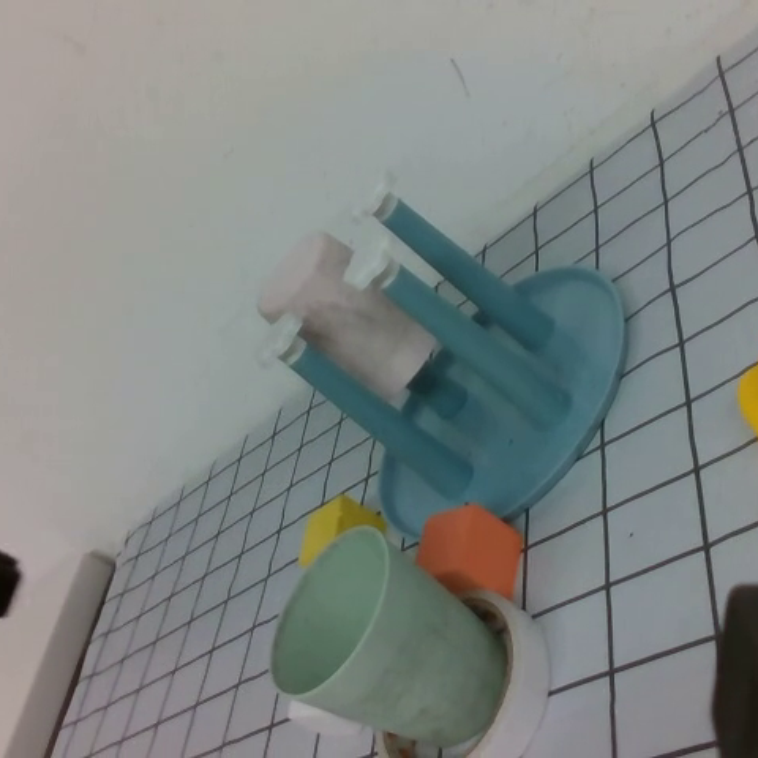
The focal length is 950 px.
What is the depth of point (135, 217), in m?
0.615
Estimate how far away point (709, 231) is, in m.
0.458
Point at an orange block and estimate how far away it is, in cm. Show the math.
Pixel: (469, 551)
Edges: (421, 539), (519, 560)
Apparent span = sqrt((519 - 421)^2 + (560 - 539)^2) = 100 px
Real span: about 4.4 cm
Depth = focal length * real span / apparent span = 950 * 4.4 / 100 = 41.8 cm
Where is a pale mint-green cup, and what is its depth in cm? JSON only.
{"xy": [378, 648], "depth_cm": 33.9}
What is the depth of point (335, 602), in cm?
39.7
